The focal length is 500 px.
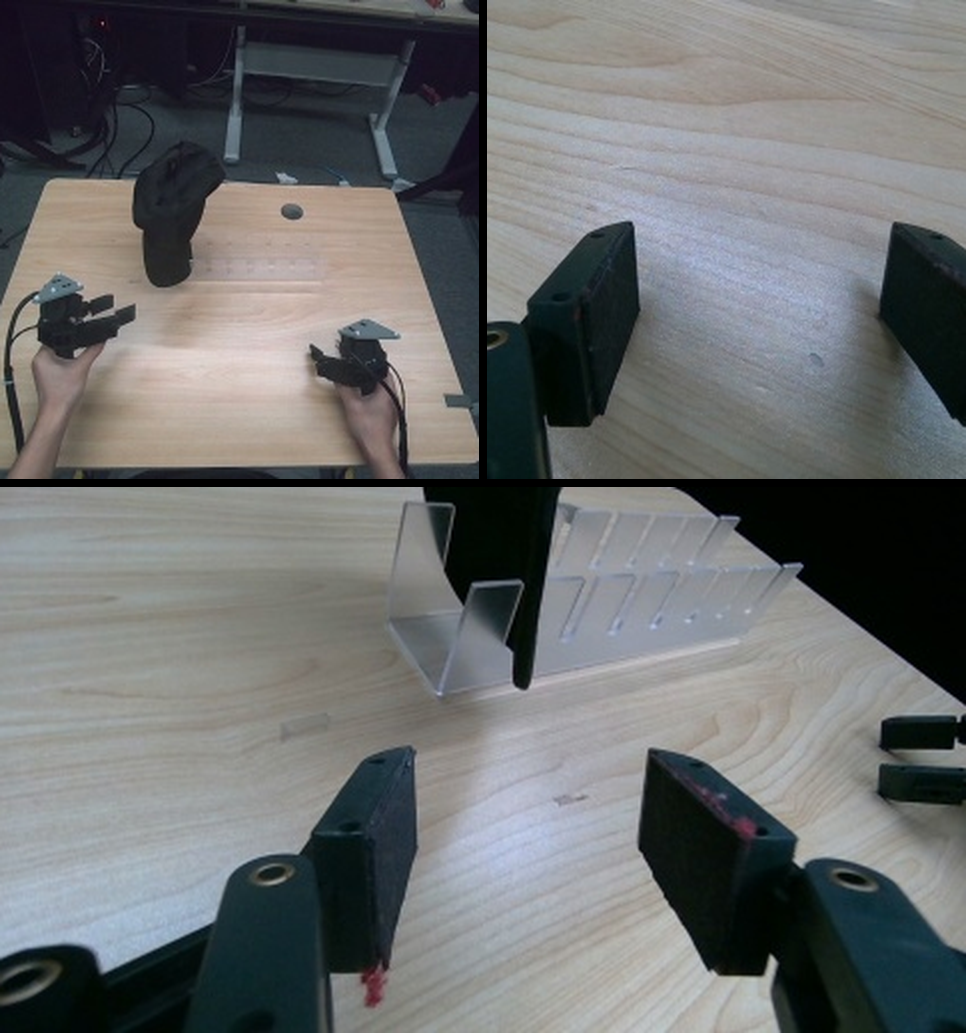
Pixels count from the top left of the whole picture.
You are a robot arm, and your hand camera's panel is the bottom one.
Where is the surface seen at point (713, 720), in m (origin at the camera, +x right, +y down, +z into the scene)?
(0.148, -0.025, 0.320)

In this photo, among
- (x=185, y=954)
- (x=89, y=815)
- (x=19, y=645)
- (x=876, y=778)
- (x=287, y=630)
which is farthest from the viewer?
(x=876, y=778)

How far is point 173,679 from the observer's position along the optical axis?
21.2 cm

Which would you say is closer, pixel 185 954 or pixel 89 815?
pixel 185 954

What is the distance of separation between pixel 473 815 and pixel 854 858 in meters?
0.22

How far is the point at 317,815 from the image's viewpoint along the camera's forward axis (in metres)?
0.19

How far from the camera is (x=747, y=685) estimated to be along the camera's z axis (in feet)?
1.19

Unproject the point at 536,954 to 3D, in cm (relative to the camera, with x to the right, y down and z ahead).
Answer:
(2.0, 7.3, 18.6)

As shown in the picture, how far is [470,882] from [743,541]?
22.94 inches

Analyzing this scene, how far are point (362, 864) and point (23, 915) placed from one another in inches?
5.54

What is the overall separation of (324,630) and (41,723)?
0.12 meters

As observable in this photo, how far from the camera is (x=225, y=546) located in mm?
281

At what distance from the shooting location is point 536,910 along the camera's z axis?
0.20 metres

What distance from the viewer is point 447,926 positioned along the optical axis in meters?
0.18

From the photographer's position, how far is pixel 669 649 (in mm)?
357

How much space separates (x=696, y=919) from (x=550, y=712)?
0.20 metres

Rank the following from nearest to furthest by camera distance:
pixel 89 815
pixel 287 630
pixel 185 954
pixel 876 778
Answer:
pixel 185 954
pixel 89 815
pixel 287 630
pixel 876 778

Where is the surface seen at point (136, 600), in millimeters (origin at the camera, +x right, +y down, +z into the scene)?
(-166, -77, 235)

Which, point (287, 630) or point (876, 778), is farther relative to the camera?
point (876, 778)

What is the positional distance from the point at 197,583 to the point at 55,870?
0.530ft

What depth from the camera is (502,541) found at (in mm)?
224

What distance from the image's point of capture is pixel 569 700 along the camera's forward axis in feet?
0.94

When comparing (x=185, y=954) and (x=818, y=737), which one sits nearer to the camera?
(x=185, y=954)
